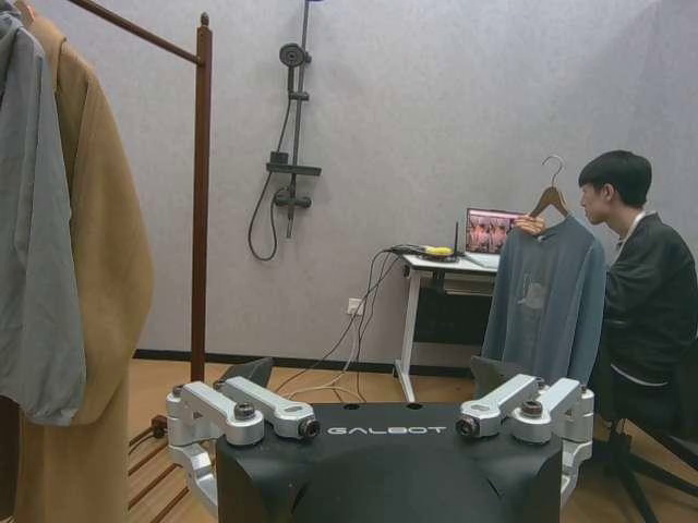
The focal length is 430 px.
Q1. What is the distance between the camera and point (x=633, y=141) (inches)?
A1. Approximately 90.8 inches.

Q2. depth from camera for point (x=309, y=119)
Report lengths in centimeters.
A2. Approximately 220.4 centimeters.

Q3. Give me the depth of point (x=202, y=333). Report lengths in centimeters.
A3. Approximately 154.0 centimeters.

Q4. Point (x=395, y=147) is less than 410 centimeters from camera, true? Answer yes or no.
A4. Yes.

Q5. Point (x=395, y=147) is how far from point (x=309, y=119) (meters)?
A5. Approximately 0.469 meters.

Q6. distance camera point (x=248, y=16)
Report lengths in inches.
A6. Approximately 82.5 inches.

